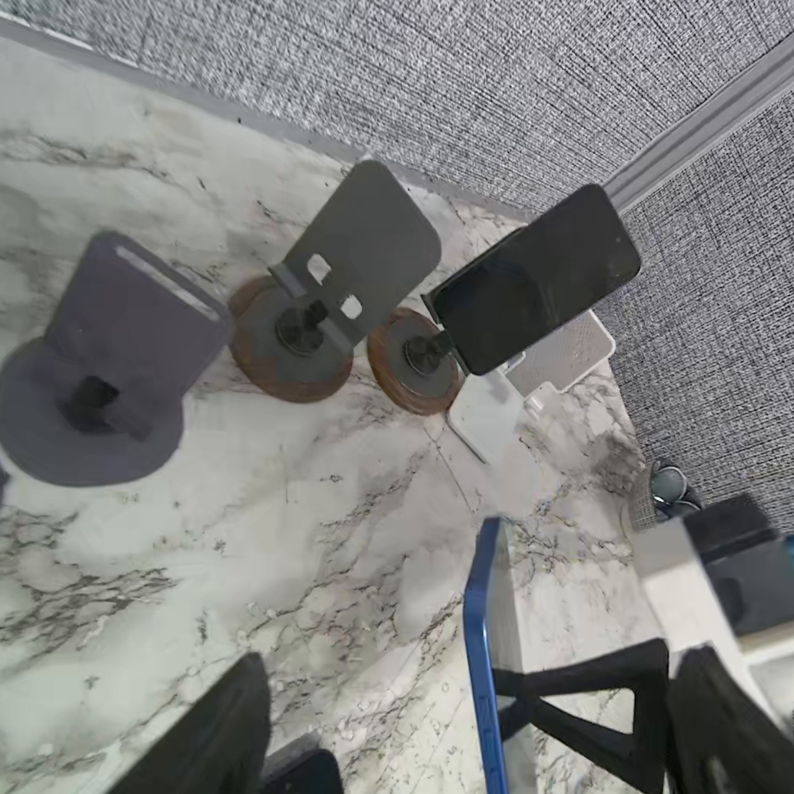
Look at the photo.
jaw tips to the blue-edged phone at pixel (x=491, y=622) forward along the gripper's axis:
6.2 cm
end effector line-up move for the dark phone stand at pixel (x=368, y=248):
Left 5.5 cm and up 2.0 cm
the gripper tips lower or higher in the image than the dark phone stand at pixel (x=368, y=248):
Lower
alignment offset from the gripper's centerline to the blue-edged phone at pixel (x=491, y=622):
Right 0.9 cm and down 5.8 cm
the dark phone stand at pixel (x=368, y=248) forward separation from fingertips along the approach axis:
24.4 cm
